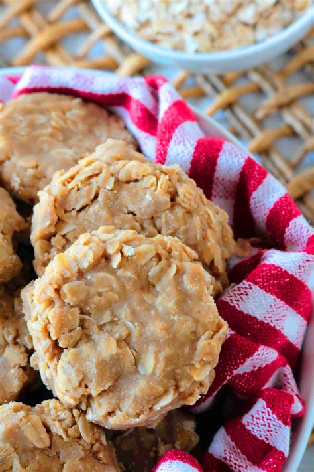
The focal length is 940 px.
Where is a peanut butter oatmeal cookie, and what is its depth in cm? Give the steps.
Pixel: (125, 326)
Edges: (63, 253), (187, 402)
Span in pixels = sqrt((187 - 63)**2 + (402 - 253)**2) = 194 px
Real span ~ 6.2 cm
Depth = focal length * real span / span in pixels = 940 * 6.2 / 194 = 30.0 cm
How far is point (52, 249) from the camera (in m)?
0.325
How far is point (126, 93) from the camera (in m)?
0.388
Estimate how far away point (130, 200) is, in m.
0.325
